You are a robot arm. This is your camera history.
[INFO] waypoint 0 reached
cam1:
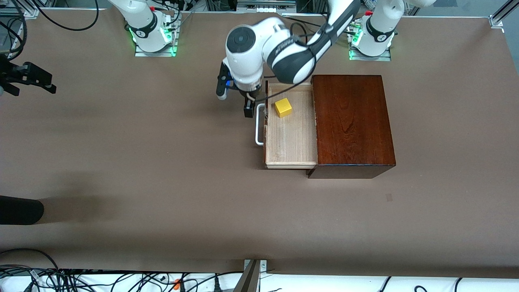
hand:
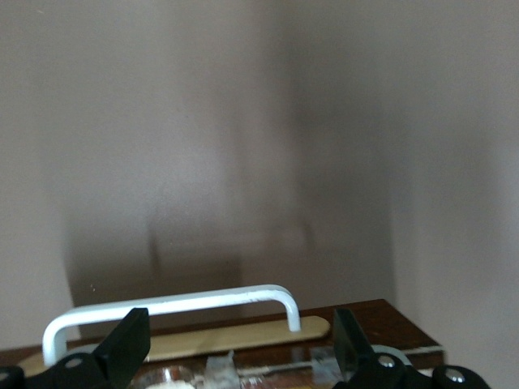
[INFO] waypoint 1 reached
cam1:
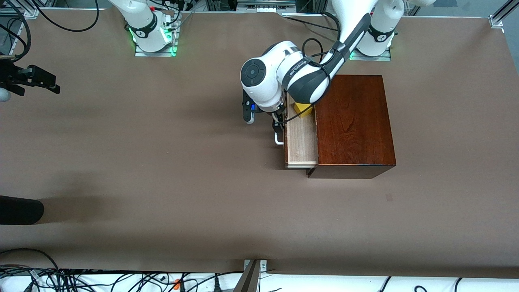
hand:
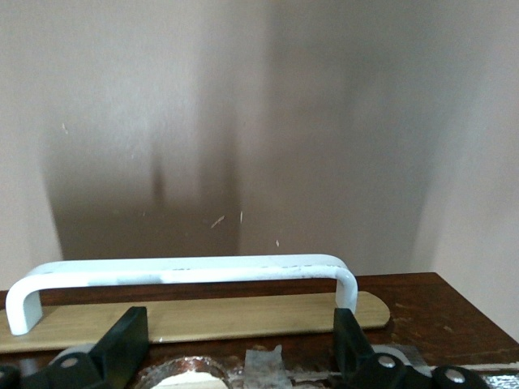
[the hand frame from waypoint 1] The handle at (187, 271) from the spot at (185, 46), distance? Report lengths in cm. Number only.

18.5

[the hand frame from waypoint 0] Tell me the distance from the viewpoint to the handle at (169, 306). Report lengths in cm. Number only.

21.9

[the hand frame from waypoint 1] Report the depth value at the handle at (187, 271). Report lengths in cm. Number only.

14.8

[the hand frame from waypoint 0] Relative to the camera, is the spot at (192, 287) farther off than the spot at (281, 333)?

Yes

